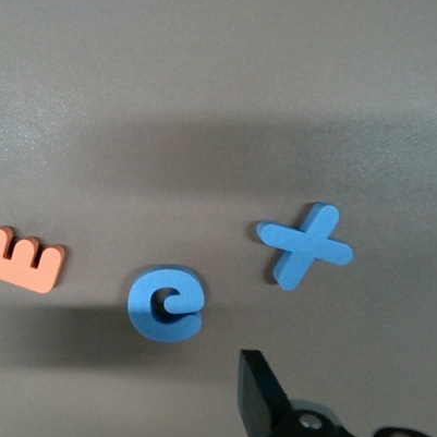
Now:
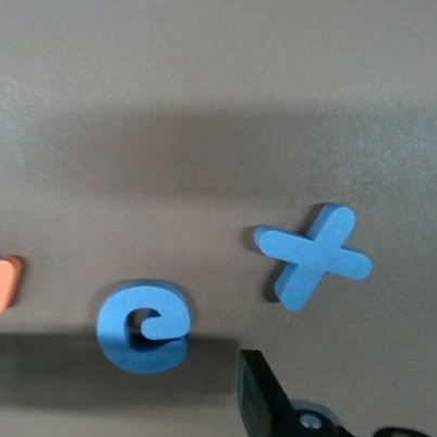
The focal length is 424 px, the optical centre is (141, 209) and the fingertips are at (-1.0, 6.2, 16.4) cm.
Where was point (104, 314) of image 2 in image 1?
[133, 293]
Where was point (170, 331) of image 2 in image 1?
[188, 307]
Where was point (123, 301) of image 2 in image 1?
[149, 282]
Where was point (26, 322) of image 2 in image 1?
[69, 298]
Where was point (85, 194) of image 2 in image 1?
[118, 194]
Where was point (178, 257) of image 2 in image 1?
[194, 246]
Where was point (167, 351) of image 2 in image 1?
[185, 323]
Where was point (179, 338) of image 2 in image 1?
[195, 312]
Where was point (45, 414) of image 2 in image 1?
[83, 376]
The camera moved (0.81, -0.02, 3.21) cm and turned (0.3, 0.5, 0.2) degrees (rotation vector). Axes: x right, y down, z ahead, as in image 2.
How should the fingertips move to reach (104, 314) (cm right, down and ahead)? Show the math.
Same point in image 1: (133, 293)
Lens distortion: small
With the camera's turn undone = (133, 293) rotated by (-0.3, -0.5, -0.2) degrees = (130, 295)
Shift in x = 130 − 104 = 26 px
Pixels from centre = 130 − 141 = -11 px
Depth = (focal length × move right − pixels from centre × move ahead) ÷ shift = (424 × 0.81 − (-11) × 3.21) ÷ 26 = (343.44 − (-35.31)) ÷ 26 = 378.75 ÷ 26 = 14.6 cm
Right of the camera = (x − centre x) × depth ÷ focal length = (104 − 141) × 14.6 ÷ 424 = -1.3 cm
Down from the camera = (y − centre y) × depth ÷ focal length = (314 − 209) × 14.6 ÷ 424 = 3.6 cm
From the fingertips = (right, down, depth) − fingertips = (-1.3, 3.6, 14.6) − (-1.0, 6.2, 16.4) = (-0.3, -2.6, -1.8) cm
Is that point where the fingertips would close? no
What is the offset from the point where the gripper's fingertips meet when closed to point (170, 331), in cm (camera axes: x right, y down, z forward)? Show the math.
Same point in image 1: (188, 307)
Lens distortion: small
With the camera's turn undone = (188, 307) rotated by (-0.3, -0.5, -0.2) degrees = (185, 309)
Shift in y = 309 − 331 = -22 px
Pixels from centre = 309 − 209 = 100 px
Depth = (focal length × move down − pixels from centre × move ahead) ÷ shift = (424 × (-0.02) − 100 × 3.21) ÷ (-22) = (-8.48 − 321) ÷ (-22) = -329.48 ÷ (-22) = 15.0 cm
Right of the camera = (x − centre x) × depth ÷ focal length = (170 − 141) × 15.0 ÷ 424 = 1.0 cm
Down from the camera = (y − centre y) × depth ÷ focal length = (331 − 209) × 15.0 ÷ 424 = 4.3 cm
From the fingertips = (right, down, depth) − fingertips = (1.0, 4.3, 15.0) − (-1.0, 6.2, 16.4) = (2.0, -1.9, -1.4) cm
Is that point where the fingertips would close? no
